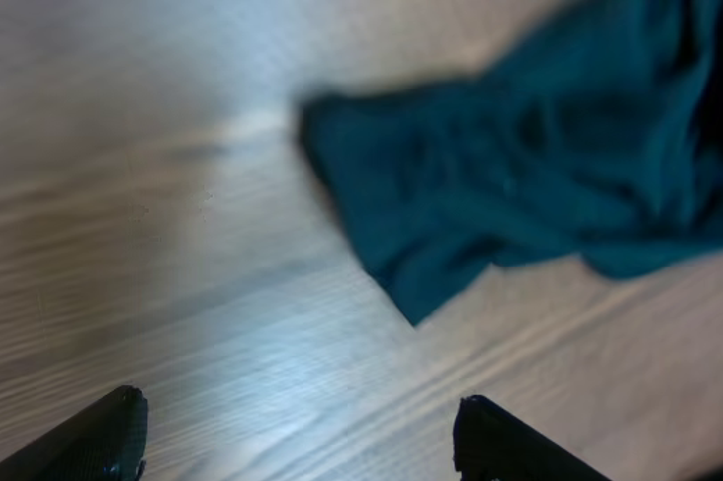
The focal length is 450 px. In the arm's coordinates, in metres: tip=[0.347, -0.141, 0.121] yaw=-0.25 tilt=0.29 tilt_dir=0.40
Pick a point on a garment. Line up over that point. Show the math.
Garment: at (570, 153)
Going straight down, the gripper lands at: (240, 248)
Error right in the picture ≈ 0.176 m
Error up in the picture ≈ 0.044 m
Picture right, in the arm's axes = (cos(yaw), sin(yaw)) = (cos(-0.25), sin(-0.25)) = (0.969, -0.247)
Picture up, in the arm's axes = (-sin(yaw), cos(yaw)) = (0.247, 0.969)
Move = error right × picture right + error up × picture up = 0.176 × (0.969, -0.247) + 0.044 × (0.247, 0.969) = (0.181, -0.001) m
Target = tip + move = (0.347, -0.141) + (0.181, -0.001) = (0.528, -0.142) m
Distance to move = √(0.181² + (-0.001)²) = 0.181 m
Lined up already (within 0.02 m)? 0.181 ≥ 0.02, so no
